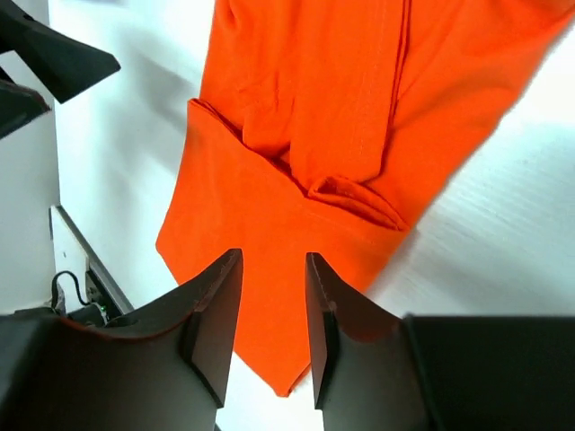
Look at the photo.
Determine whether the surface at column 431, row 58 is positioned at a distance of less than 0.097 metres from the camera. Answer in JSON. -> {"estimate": false}
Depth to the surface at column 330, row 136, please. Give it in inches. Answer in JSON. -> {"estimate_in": 8.8}
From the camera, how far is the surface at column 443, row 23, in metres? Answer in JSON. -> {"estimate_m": 0.180}
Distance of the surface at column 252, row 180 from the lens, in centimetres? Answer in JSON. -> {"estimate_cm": 28.8}
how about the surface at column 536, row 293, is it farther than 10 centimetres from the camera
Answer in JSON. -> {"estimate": true}
